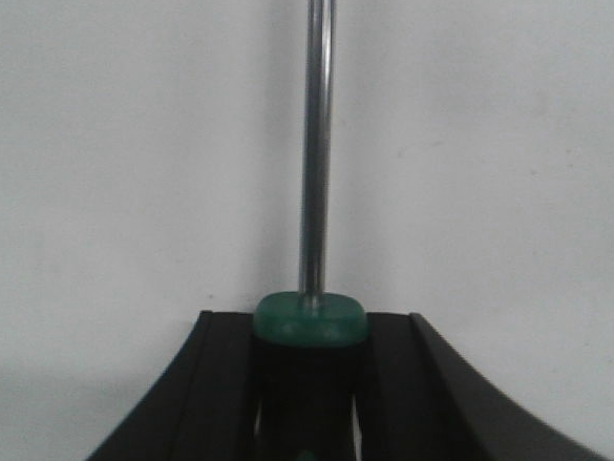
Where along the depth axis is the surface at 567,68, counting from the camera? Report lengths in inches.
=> Around 5.5 inches.
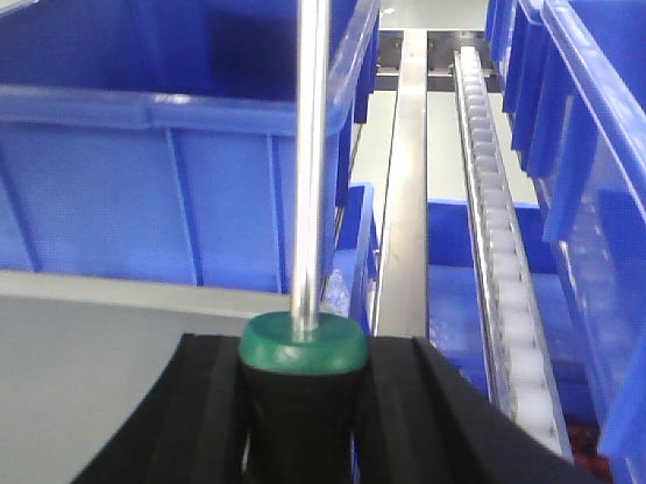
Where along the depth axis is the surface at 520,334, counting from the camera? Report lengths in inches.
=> Around 17.0 inches.
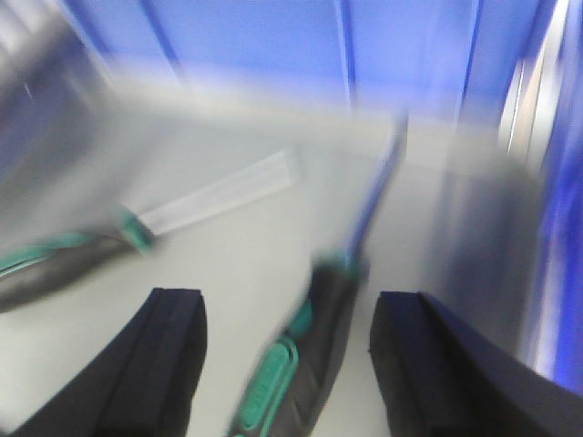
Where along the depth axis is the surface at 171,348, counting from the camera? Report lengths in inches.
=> Around 3.3 inches.
